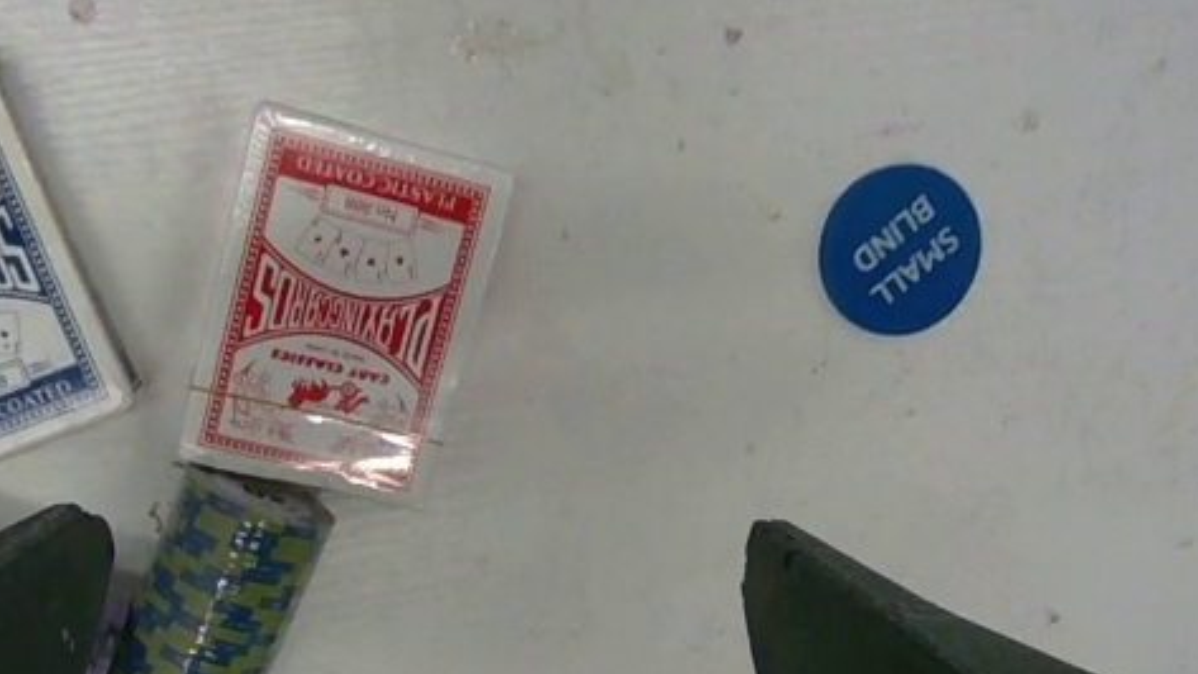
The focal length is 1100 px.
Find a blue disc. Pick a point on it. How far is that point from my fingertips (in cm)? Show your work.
Where the fingertips would meet: at (419, 539), depth: about 14.9 cm
Blue disc: at (900, 229), depth: about 31.0 cm
Forward = object depth - fingertip depth = 31.0 - 14.9 = 16.1 cm
Right of the fingertips: about 13.1 cm
Down from the fingertips: about -6.9 cm
Straight-line distance = sqrt(forward^2 + right^2 + down^2) = sqrt(16.1^2 + 13.1^2 + (-6.9)^2) = 21.9 cm
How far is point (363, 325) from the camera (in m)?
0.275
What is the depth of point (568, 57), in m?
0.286
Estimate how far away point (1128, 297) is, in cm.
32.9
